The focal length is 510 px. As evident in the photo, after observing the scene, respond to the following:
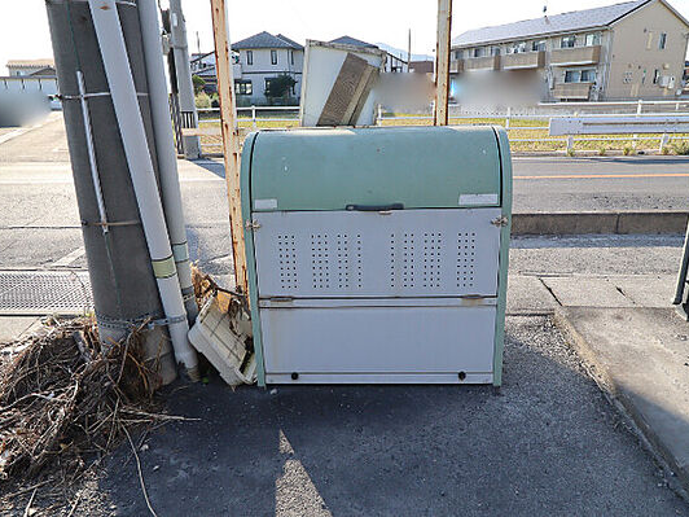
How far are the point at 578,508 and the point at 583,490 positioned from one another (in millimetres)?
133

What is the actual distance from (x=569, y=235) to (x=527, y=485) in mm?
4952

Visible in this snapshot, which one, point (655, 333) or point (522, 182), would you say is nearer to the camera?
point (655, 333)

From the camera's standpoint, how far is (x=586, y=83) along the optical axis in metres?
35.6

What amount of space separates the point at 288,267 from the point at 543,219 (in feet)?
15.6

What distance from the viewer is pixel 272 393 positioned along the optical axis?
3.25 metres

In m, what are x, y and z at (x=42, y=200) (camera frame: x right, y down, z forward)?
(-5.35, -1.03, 8.97)

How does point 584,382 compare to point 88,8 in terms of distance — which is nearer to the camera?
point 88,8

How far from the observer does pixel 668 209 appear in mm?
7727

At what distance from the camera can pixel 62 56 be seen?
2.73 metres

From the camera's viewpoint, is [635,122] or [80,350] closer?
[80,350]

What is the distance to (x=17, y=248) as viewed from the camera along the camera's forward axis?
21.1 ft

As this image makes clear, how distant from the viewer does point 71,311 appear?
4401 mm

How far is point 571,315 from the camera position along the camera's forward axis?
3994 mm

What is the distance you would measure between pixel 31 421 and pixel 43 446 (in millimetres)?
303

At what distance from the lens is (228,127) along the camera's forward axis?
337 centimetres

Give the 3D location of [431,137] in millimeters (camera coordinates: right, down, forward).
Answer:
(505, -696, 2914)

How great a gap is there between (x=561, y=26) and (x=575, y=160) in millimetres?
29502

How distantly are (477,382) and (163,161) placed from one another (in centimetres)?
241

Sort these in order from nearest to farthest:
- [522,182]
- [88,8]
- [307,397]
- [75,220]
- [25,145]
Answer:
[88,8]
[307,397]
[75,220]
[522,182]
[25,145]

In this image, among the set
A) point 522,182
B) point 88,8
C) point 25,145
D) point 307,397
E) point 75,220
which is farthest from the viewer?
point 25,145

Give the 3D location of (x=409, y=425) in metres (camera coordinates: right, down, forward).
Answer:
(0.38, 0.96, 2.91)

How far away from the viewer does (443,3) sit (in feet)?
11.0
